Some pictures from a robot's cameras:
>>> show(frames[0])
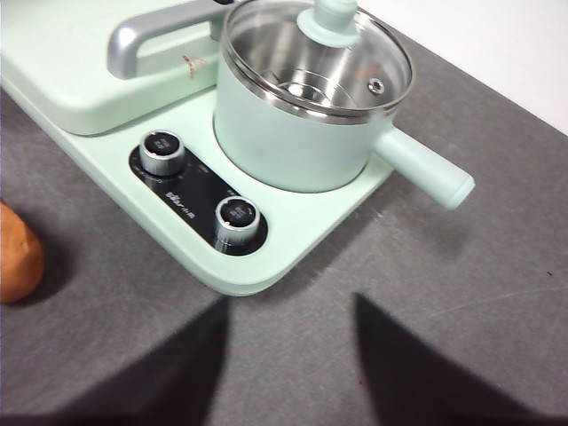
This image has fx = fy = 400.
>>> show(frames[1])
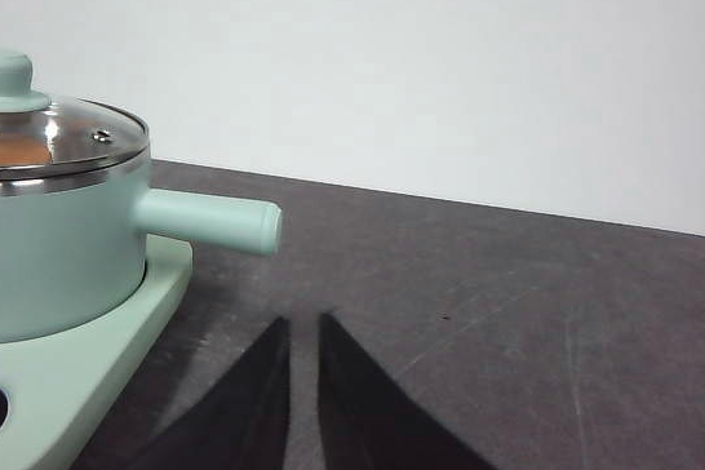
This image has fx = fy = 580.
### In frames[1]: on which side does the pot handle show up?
Left.

